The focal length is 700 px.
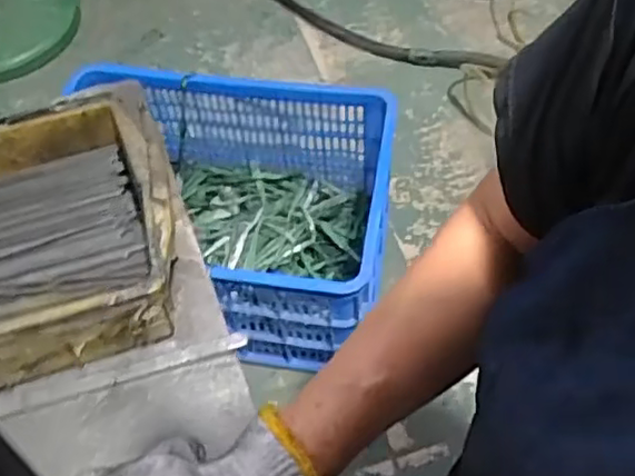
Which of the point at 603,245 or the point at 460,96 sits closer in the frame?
the point at 603,245

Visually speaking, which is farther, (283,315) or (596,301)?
(283,315)

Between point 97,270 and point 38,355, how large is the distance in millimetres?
85

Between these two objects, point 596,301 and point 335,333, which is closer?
point 596,301

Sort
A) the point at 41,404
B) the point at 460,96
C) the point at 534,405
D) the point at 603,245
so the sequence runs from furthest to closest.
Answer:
1. the point at 460,96
2. the point at 41,404
3. the point at 534,405
4. the point at 603,245

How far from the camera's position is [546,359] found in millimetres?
287

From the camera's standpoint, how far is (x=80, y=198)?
0.527 metres

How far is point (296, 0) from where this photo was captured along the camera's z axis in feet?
5.830

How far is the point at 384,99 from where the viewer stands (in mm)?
1143

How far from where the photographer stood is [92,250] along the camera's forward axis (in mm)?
521

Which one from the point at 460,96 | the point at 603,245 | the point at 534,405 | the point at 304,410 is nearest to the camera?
the point at 603,245

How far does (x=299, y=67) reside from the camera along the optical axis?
1.624m

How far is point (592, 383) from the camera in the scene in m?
0.262

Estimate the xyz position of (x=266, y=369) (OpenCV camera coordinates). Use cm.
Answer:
(-8.7, 22.2, 120.4)

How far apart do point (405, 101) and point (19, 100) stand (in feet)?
2.979

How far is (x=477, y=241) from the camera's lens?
1.299 ft

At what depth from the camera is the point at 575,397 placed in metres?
0.270

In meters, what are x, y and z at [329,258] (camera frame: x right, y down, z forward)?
(0.021, 0.035, 1.249)

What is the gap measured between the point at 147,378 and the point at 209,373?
0.133ft

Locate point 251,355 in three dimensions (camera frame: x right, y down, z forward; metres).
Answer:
(-0.111, 0.196, 1.192)

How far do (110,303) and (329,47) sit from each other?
4.220 ft

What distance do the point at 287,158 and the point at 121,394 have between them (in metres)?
0.904

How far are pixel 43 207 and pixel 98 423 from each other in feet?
0.555
